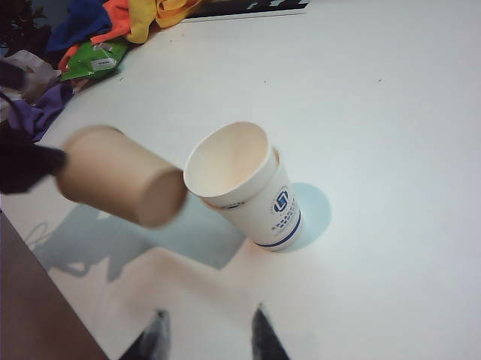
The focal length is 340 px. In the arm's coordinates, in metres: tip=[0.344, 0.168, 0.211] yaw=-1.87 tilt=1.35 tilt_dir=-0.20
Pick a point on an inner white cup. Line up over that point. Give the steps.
Inner white cup: at (233, 163)
Going straight down, the gripper lands: below the image
Offset right in the image: about -0.046 m
Offset up in the image: about 0.175 m
Image right, in the arm's axes = (cos(yaw), sin(yaw)) = (cos(-1.87), sin(-1.87)) = (-0.295, -0.956)
Image up, in the arm's axes = (-sin(yaw), cos(yaw)) = (0.956, -0.295)
Move = offset right * image right + offset up * image up = -0.046 * (-0.295, -0.956) + 0.175 * (0.956, -0.295) = (0.181, -0.008) m
New position = tip + move = (0.344, 0.168) + (0.181, -0.008) = (0.525, 0.160) m
Length of the move = sqrt(0.181^2 + (-0.008)^2) = 0.181 m
Lined up already (within 0.02 m)? 0.181 >= 0.02, so no
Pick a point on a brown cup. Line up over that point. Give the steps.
Brown cup: at (110, 174)
Going straight down, the gripper lands: below the image
Offset right in the image: about -0.123 m
Offset up in the image: about 0.143 m
Image right, in the arm's axes = (cos(yaw), sin(yaw)) = (cos(-1.87), sin(-1.87)) = (-0.295, -0.956)
Image up, in the arm's axes = (-sin(yaw), cos(yaw)) = (0.956, -0.295)
Move = offset right * image right + offset up * image up = -0.123 * (-0.295, -0.956) + 0.143 * (0.956, -0.295) = (0.173, 0.075) m
New position = tip + move = (0.344, 0.168) + (0.173, 0.075) = (0.517, 0.243) m
Length of the move = sqrt(0.173^2 + 0.075^2) = 0.189 m
Lined up already (within 0.02 m)? 0.189 >= 0.02, so no
